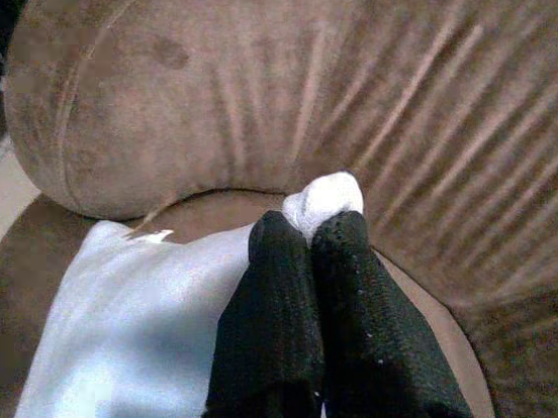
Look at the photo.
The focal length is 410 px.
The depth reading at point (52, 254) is 47.4 centimetres.
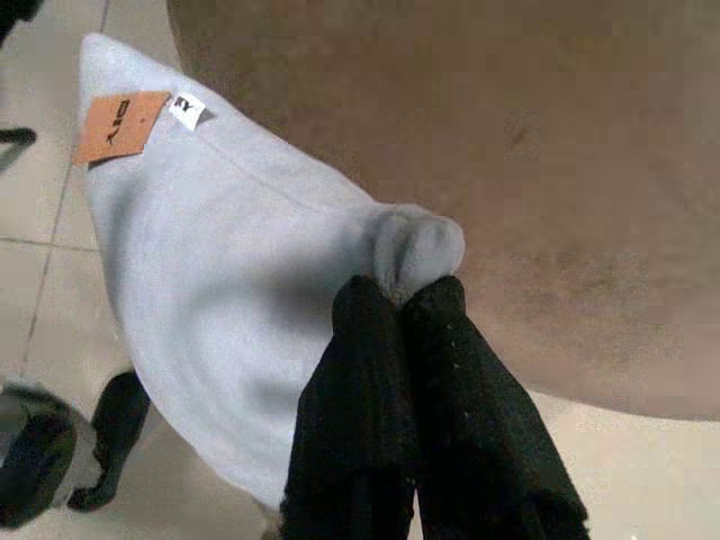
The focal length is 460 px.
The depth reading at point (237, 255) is 13.8 centimetres.
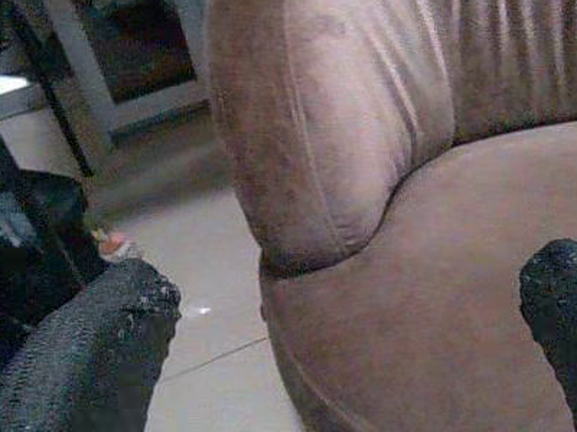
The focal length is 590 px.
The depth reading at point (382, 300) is 59.5 centimetres.
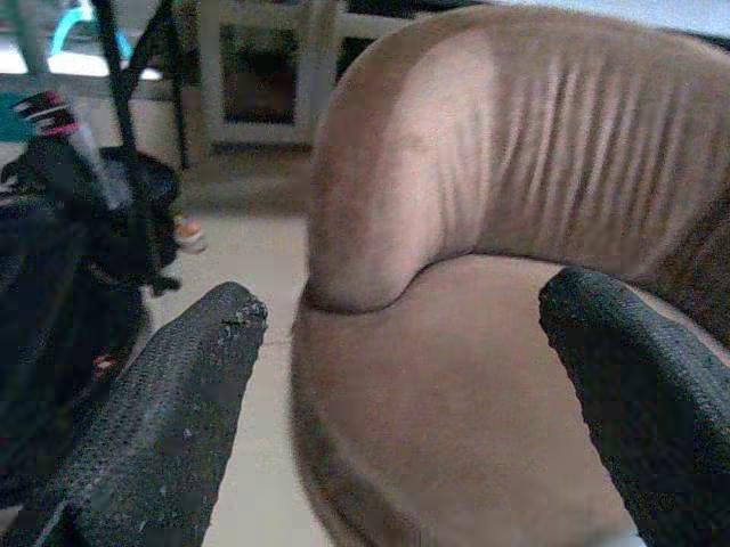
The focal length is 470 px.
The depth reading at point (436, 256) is 77.9 centimetres.
